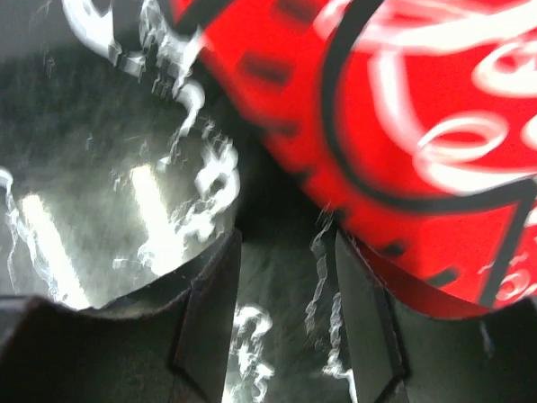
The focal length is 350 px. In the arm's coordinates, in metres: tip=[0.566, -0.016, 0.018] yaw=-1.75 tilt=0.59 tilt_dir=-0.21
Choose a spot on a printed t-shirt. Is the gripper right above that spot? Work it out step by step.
Printed t-shirt: at (432, 106)
Going straight down, the gripper lands at: (287, 232)
Error right in the image ≈ 0.044 m
Error up in the image ≈ 0.056 m
Image right, in the arm's axes = (cos(yaw), sin(yaw)) = (cos(-1.75), sin(-1.75)) = (-0.178, -0.984)
Image up, in the arm's axes = (-sin(yaw), cos(yaw)) = (0.984, -0.178)
Move = error right · image right + error up · image up = 0.044 · (-0.178, -0.984) + 0.056 · (0.984, -0.178) = (0.047, -0.053) m
New position = tip + move = (0.566, -0.016) + (0.047, -0.053) = (0.613, -0.069) m
Distance to move = √(0.047² + (-0.053)²) = 0.071 m
Lined up (within 0.02 m)? 0.071 ≥ 0.02, so no
